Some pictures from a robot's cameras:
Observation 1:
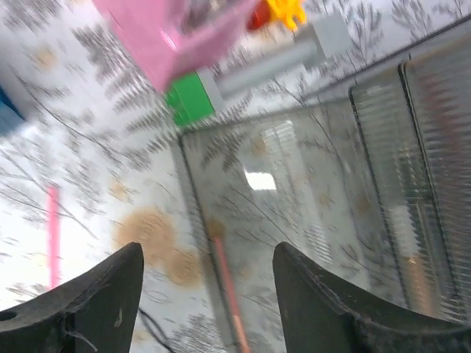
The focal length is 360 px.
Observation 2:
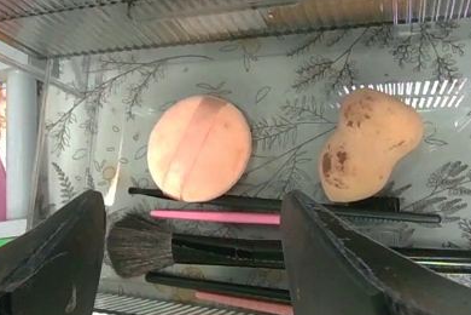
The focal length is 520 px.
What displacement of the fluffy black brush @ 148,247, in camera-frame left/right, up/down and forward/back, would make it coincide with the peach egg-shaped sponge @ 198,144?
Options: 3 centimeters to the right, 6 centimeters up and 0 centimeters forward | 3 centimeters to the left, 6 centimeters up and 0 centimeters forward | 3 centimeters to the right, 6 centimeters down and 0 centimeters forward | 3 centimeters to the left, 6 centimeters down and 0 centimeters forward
3 centimeters to the right, 6 centimeters up and 0 centimeters forward
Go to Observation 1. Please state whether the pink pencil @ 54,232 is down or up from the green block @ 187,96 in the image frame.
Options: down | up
down
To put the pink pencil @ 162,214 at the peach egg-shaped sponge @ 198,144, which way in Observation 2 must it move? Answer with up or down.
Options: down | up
up
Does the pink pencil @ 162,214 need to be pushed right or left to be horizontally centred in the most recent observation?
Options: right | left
right
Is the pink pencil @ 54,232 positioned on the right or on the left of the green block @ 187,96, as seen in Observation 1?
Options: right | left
left
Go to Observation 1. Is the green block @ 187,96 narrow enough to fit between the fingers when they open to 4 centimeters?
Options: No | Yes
Yes
